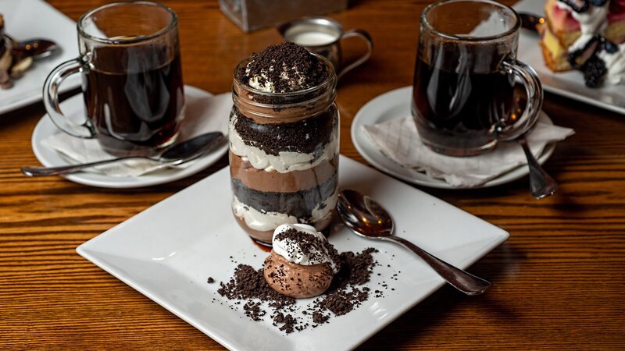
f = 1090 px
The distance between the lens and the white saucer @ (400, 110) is 94.5 centimetres.
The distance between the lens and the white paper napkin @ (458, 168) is 86.7 centimetres.
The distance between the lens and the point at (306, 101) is 71.7 centimetres.
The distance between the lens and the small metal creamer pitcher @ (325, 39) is 101.6 centimetres.
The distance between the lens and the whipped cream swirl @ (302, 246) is 72.3 centimetres.
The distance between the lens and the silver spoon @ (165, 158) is 86.4 centimetres.
